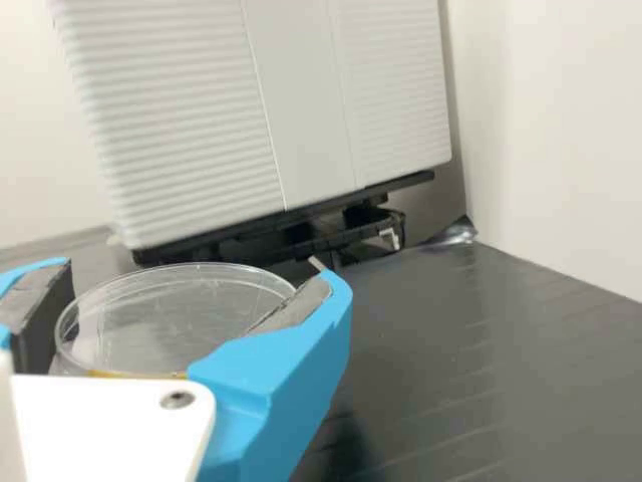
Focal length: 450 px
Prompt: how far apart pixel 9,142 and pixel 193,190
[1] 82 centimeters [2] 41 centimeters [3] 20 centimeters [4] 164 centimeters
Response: 1

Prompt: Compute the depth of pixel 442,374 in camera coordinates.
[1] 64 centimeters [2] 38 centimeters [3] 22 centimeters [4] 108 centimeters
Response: 3

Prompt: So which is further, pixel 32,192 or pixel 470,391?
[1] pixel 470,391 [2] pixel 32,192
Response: 2

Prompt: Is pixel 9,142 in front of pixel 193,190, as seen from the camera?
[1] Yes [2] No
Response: 2

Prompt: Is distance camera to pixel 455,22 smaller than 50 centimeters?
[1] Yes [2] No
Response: 1

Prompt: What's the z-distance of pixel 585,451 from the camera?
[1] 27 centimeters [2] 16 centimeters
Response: 2

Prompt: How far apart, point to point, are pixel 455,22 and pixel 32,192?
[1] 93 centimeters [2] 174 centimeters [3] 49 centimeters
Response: 1

